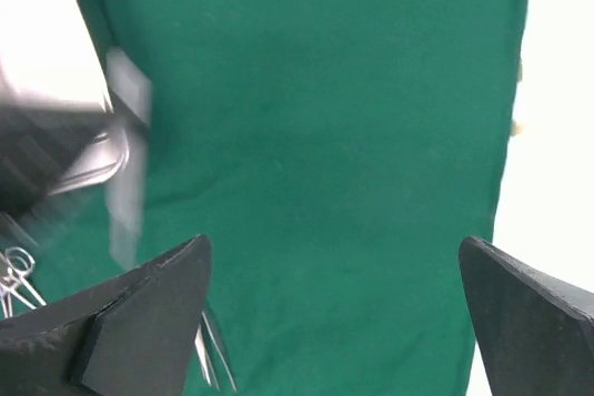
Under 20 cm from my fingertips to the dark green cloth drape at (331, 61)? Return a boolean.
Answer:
False
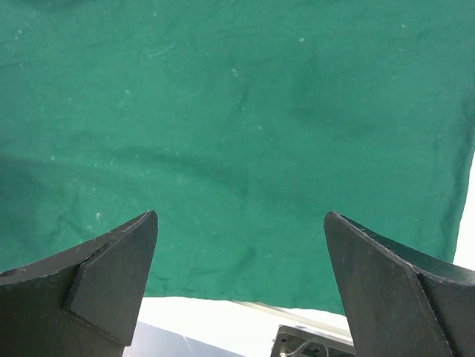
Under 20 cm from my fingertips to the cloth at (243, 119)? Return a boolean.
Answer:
True
